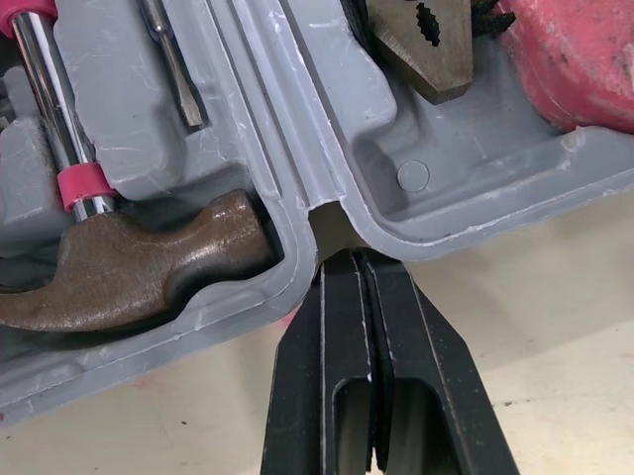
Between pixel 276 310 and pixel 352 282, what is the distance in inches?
0.67

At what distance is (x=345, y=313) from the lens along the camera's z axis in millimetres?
72

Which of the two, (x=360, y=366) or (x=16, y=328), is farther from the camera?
(x=16, y=328)

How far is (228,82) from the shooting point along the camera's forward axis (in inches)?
3.43

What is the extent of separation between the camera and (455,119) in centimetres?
9.8

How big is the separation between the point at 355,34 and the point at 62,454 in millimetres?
132

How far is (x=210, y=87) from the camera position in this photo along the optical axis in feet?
0.299

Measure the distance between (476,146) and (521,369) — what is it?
2.35 inches

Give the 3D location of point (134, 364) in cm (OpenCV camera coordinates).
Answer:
(-4.0, 2.8, 8.4)

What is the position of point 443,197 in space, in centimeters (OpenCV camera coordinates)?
(3.0, -1.0, 9.3)

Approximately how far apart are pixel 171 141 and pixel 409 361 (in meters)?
0.072

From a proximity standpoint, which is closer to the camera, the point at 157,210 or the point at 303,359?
the point at 303,359

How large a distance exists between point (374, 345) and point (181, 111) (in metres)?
0.071

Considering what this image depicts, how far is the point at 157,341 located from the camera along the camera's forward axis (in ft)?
0.276

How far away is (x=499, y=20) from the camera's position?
0.287ft

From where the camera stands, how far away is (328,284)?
0.082 meters

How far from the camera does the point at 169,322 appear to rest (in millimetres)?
88

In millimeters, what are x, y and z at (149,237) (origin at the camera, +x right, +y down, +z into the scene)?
(-39, 0, 90)

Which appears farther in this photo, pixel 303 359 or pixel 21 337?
pixel 21 337

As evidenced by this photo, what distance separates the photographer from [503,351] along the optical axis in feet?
0.334

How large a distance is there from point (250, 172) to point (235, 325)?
3.4 cm
